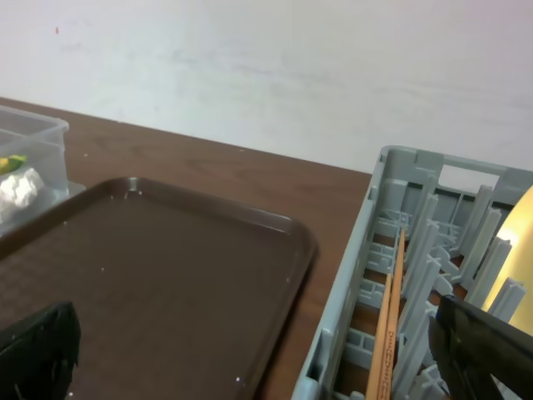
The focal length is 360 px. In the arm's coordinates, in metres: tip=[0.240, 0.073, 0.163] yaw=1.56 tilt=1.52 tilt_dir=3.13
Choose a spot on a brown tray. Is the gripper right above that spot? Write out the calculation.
Brown tray: at (177, 265)
Spot straight below the gripper: below the picture
Gap right in the picture ≈ -0.068 m
Gap up in the picture ≈ 0.227 m
Picture right, in the arm's axes = (cos(yaw), sin(yaw)) = (cos(1.56), sin(1.56)) = (0.011, 1.000)
Picture up, in the arm's axes = (-sin(yaw), cos(yaw)) = (-1.000, 0.011)
Move = gap right * picture right + gap up * picture up = -0.068 * (0.011, 1.000) + 0.227 * (-1.000, 0.011) = (-0.228, -0.066) m
New position = tip + move = (0.240, 0.073) + (-0.228, -0.066) = (0.012, 0.007) m
Length of the move = sqrt((-0.228)^2 + (-0.066)^2) = 0.237 m
Lined up (within 0.02 m)? 0.237 >= 0.02, so no
